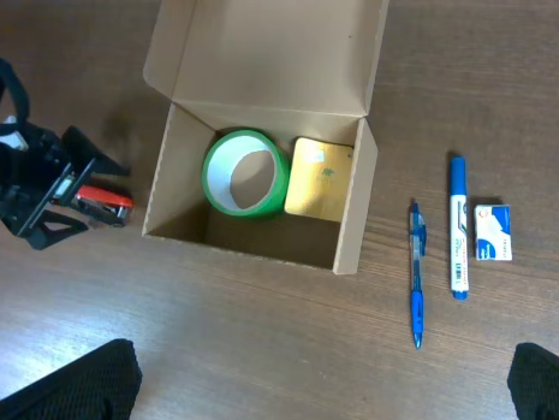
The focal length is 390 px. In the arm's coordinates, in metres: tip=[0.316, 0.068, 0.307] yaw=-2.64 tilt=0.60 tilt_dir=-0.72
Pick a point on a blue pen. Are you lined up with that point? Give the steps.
Blue pen: at (418, 235)
Going straight down, the gripper lands at: (397, 289)
Error right in the image ≈ 0.022 m
Error up in the image ≈ 0.055 m
Image right, in the arm's axes = (cos(yaw), sin(yaw)) = (cos(-2.64), sin(-2.64)) = (-0.877, -0.481)
Image up, in the arm's axes = (-sin(yaw), cos(yaw)) = (0.481, -0.877)
Move = error right × image right + error up × image up = 0.022 × (-0.877, -0.481) + 0.055 × (0.481, -0.877) = (0.007, -0.059) m
Goal = tip + move = (0.316, 0.068) + (0.007, -0.059) = (0.323, 0.009) m
Distance to move = √(0.007² + (-0.059)²) = 0.059 m
Lined up (within 0.02 m)? 0.059 ≥ 0.02, so no
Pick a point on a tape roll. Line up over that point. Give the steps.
Tape roll: at (242, 143)
Going straight down, the gripper lands at: (397, 289)
Error right in the image ≈ -0.162 m
Error up in the image ≈ 0.155 m
Image right, in the arm's axes = (cos(yaw), sin(yaw)) = (cos(-2.64), sin(-2.64)) = (-0.877, -0.481)
Image up, in the arm's axes = (-sin(yaw), cos(yaw)) = (0.481, -0.877)
Move = error right × image right + error up × image up = -0.162 × (-0.877, -0.481) + 0.155 × (0.481, -0.877) = (0.217, -0.058) m
Goal = tip + move = (0.316, 0.068) + (0.217, -0.058) = (0.533, 0.010) m
Distance to move = √(0.217² + (-0.058)²) = 0.225 m
Lined up before the move (within 0.02 m)? 0.225 ≥ 0.02, so no
